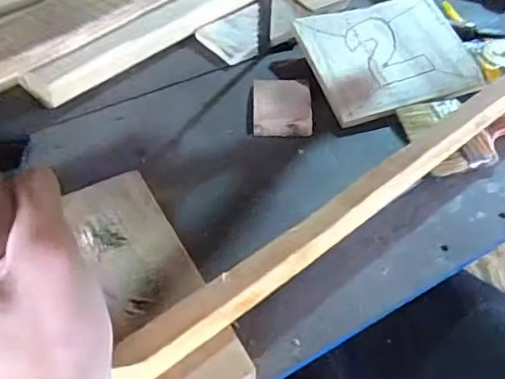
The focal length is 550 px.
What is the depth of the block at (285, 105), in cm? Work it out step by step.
Opposite edges: (251, 108), (312, 108)
True span ~ 6.5 cm
Span in pixels = 312 - 251 = 61 px
Distance from the camera = focal length * true span / span in pixels = 550 * 6.5 / 61 = 58.6 cm
